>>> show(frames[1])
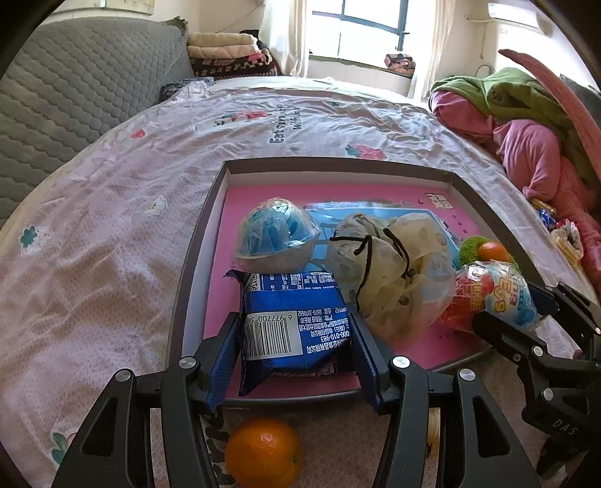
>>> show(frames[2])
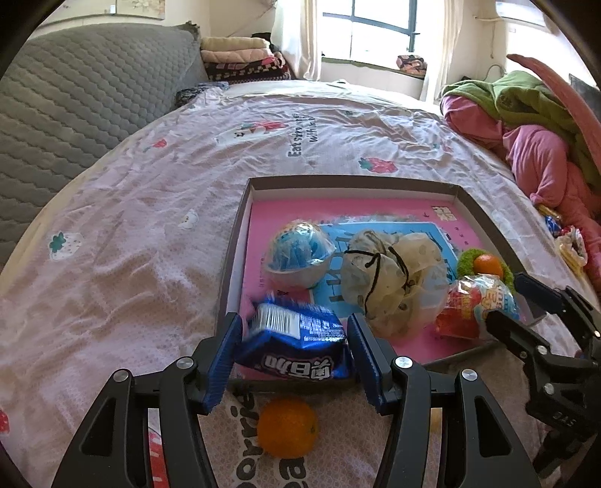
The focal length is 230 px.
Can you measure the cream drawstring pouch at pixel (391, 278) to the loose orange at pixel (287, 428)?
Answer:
Approximately 0.114 m
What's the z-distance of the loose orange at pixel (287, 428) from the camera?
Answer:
Approximately 0.099 m
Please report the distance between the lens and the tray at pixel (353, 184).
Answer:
Approximately 0.278 m
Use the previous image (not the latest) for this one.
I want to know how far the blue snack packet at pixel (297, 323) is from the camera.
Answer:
Approximately 0.107 m
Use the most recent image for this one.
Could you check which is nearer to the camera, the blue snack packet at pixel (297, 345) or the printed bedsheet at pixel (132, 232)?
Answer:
The blue snack packet
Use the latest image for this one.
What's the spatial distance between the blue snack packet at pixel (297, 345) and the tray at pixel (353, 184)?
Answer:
Approximately 0.233 m
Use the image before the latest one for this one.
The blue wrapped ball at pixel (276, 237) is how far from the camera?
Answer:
Approximately 0.119 m
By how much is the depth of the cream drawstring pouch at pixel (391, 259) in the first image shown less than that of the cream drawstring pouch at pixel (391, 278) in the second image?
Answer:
0.028 m
